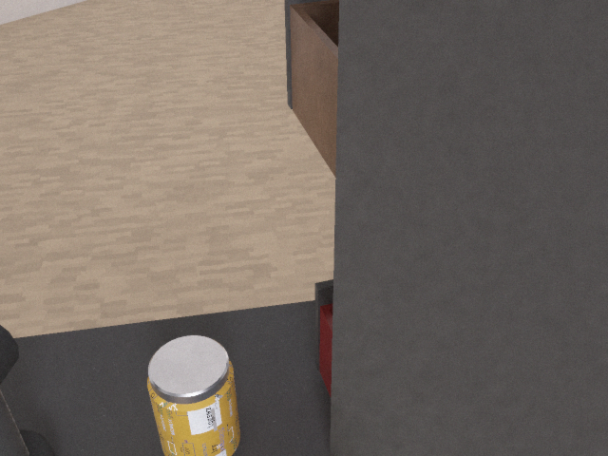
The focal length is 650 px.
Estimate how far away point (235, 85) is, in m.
3.056
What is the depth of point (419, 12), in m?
0.311
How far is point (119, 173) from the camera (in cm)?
244.3
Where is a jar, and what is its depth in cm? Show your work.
Position in the image: (194, 398)
Endpoints: (151, 402), (235, 392)
Size in the image = √((235 - 151)² + (402 - 392)²) = 85 px
Real size ≈ 8.5 cm
Depth = focal length · real size / size in the image = 650 · 8.5 / 85 = 65.0 cm
